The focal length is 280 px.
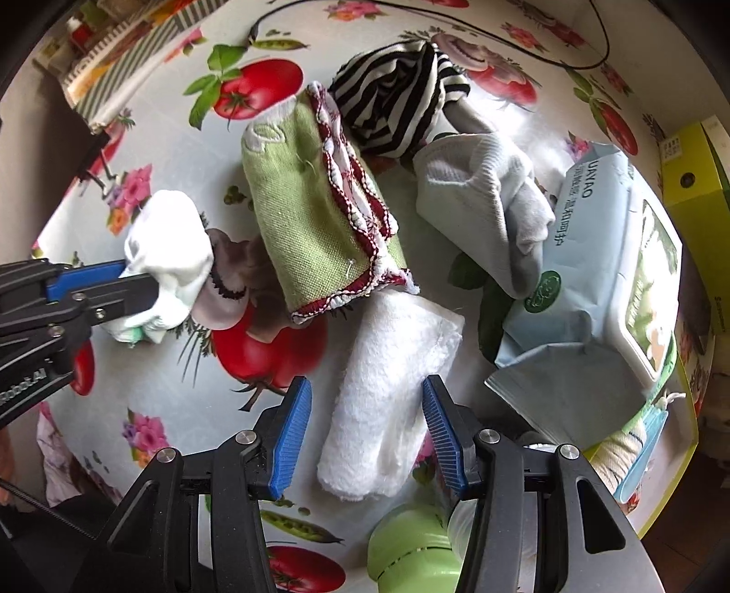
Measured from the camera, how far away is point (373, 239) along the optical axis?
0.10 metres

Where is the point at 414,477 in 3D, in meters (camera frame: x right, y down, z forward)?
(0.029, 0.097, 0.141)

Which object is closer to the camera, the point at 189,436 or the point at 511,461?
the point at 511,461

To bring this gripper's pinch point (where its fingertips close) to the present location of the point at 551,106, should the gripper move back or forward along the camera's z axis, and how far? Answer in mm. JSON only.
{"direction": "forward", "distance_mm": 20}

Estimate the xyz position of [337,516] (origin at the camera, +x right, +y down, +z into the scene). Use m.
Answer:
(-0.016, 0.127, 0.139)

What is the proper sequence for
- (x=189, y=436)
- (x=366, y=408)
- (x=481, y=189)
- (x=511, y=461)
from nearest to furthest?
(x=511, y=461), (x=481, y=189), (x=366, y=408), (x=189, y=436)

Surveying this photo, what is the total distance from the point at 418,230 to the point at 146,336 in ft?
0.52

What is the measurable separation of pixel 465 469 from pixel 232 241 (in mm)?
151

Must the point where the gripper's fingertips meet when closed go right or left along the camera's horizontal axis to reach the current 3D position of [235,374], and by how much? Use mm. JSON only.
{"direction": "left", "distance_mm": 71}

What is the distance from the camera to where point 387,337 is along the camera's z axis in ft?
0.39

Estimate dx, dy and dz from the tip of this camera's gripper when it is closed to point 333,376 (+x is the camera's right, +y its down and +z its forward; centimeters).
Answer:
(-1.7, -0.3, 1.1)

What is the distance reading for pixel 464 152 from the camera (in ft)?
0.35

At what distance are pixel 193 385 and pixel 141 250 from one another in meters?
0.08

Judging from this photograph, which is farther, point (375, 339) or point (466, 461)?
point (375, 339)

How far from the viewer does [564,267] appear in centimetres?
10.7

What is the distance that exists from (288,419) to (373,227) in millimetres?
77

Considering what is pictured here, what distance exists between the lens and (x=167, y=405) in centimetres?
13.7

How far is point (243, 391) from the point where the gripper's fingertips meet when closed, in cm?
6.8

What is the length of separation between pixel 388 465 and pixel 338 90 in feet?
0.61

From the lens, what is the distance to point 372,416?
0.380 feet

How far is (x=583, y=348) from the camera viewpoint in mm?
89

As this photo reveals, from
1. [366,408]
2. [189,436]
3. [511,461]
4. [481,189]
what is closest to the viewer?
[511,461]

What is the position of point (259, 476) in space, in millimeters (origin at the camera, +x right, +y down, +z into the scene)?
(-29, 47, 65)

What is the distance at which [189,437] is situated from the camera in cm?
13.7

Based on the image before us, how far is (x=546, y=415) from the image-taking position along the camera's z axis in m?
0.12

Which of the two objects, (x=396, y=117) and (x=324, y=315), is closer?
(x=396, y=117)

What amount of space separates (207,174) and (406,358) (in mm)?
158
